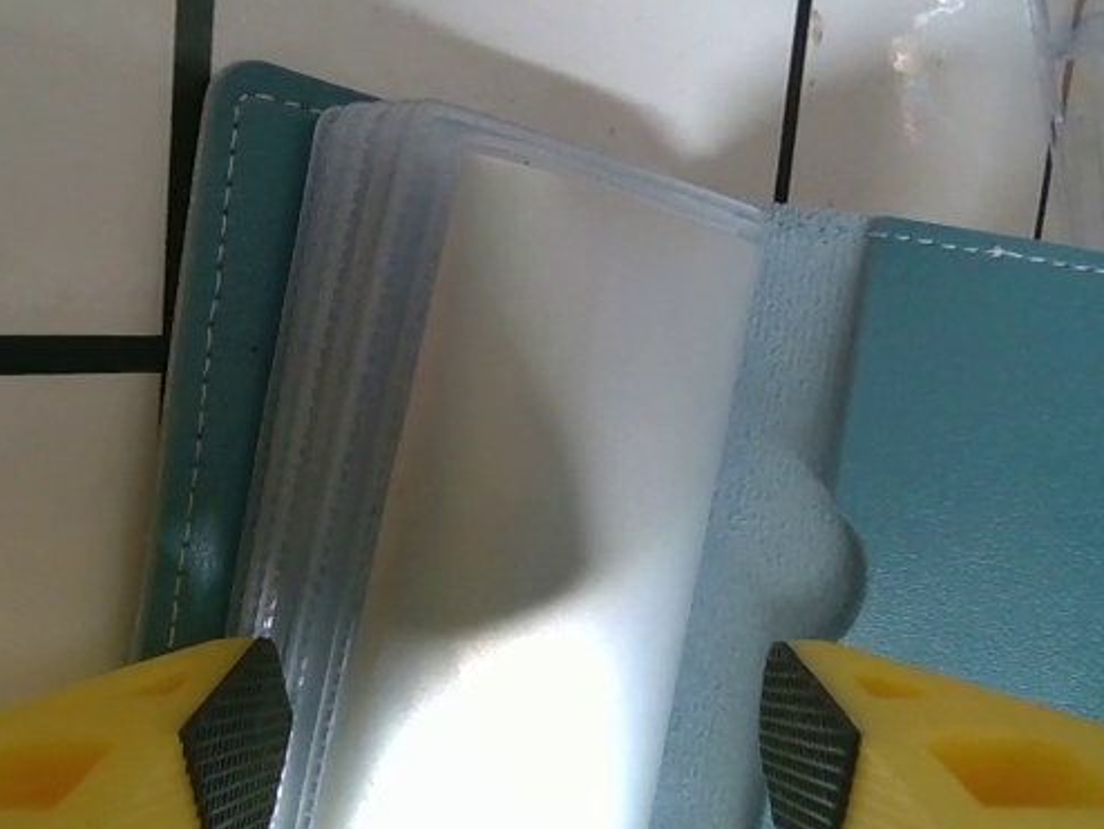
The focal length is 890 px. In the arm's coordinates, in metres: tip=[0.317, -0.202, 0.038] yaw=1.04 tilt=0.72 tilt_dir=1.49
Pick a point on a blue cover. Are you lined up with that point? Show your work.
Blue cover: pixel (1053, 465)
Where the gripper would land, going straight down: (505, 668)
Error right in the image ≈ 0.058 m
Error up in the image ≈ 0.019 m
Image right, in the arm's axes = (cos(yaw), sin(yaw)) = (cos(1.04), sin(1.04)) = (0.506, 0.862)
Image up, in the arm's axes = (-sin(yaw), cos(yaw)) = (-0.862, 0.506)
Move = error right × image right + error up × image up = 0.058 × (0.506, 0.862) + 0.019 × (-0.862, 0.506) = (0.013, 0.060) m
Goal = tip + move = (0.317, -0.202) + (0.013, 0.060) = (0.330, -0.142) m
Distance to move = √(0.013² + 0.060²) = 0.061 m
Lined up (within 0.02 m)? 0.061 ≥ 0.02, so no
